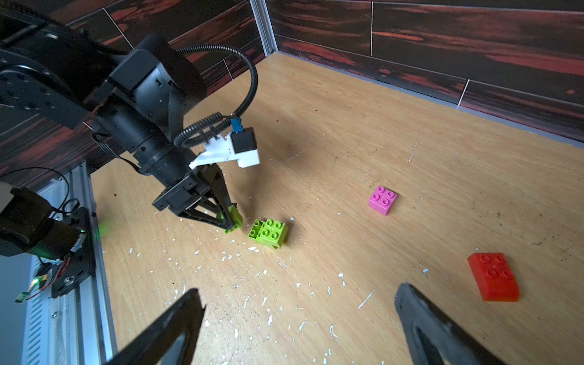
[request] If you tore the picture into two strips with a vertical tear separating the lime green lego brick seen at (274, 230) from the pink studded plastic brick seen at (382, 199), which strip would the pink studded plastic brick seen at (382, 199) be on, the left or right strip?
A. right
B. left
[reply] A. right
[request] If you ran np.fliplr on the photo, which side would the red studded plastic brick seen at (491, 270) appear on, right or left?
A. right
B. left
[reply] B. left
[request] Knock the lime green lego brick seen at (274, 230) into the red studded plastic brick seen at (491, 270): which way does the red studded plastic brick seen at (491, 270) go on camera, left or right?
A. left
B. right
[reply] B. right
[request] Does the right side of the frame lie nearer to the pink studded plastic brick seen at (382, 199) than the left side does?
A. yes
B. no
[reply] A. yes
